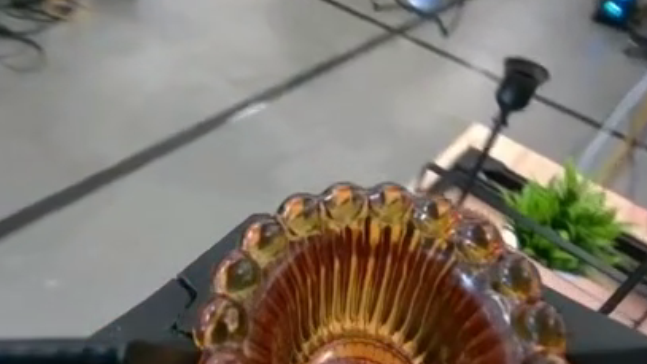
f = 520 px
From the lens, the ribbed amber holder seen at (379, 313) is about eight centimetres away.
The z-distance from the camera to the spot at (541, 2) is three hundred seventy-two centimetres.
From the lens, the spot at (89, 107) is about two hundred two centimetres away.
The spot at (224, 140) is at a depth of two hundred centimetres.
